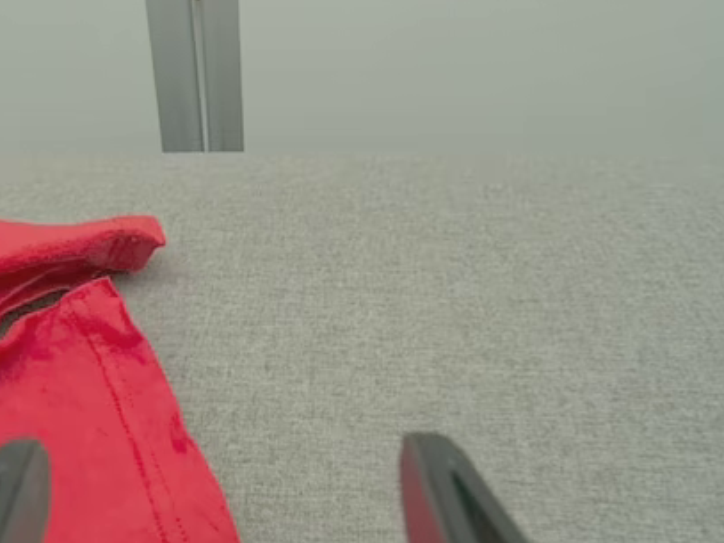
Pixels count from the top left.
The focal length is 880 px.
- How far away from the viewer does the surface at [56, 408] sit?
(A) 72 mm
(B) 136 mm
(C) 256 mm
- C
- Which sits closer to the camera, the surface at [557, 15] or the surface at [40, 305], in this frame?
(A) the surface at [557, 15]
(B) the surface at [40, 305]
- B
- Now find how far the surface at [40, 305] is from the surface at [56, 408].
(A) 117 mm
(B) 57 mm
- B
